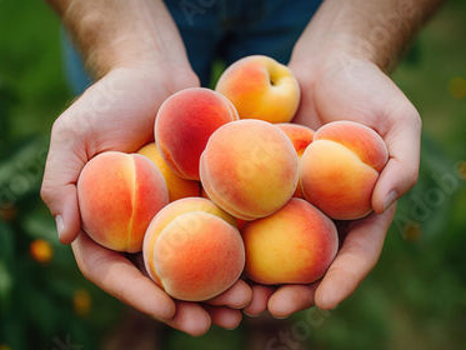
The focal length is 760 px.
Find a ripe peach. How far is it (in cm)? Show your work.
Position in the image: (194, 250)
Endpoints: (169, 204), (218, 294)
Apparent size = √((218 − 169)² + (294 − 204)²) = 102 px
Actual size ≈ 5.7 cm
Distance = focal length × actual size ÷ apparent size = 760 × 5.7 ÷ 102 = 42.5 cm
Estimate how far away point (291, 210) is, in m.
0.45
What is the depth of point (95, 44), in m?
0.56
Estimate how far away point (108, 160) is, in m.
0.45
